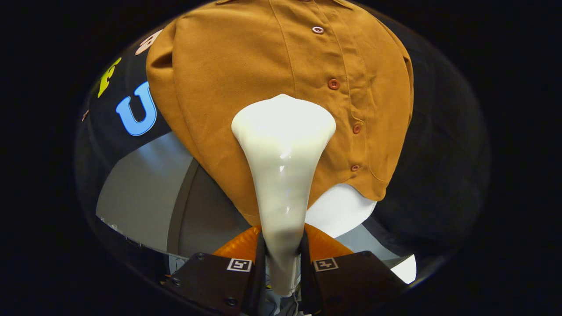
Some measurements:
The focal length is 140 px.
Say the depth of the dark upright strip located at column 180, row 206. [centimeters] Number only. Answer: 11.4
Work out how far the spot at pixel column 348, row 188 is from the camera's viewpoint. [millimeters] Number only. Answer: 266
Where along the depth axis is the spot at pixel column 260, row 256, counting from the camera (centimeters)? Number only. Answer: 8.1
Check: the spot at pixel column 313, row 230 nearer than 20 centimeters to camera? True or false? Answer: true
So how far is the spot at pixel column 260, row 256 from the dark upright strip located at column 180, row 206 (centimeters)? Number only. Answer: 10.0
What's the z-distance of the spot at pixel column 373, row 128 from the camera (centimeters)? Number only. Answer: 18.4
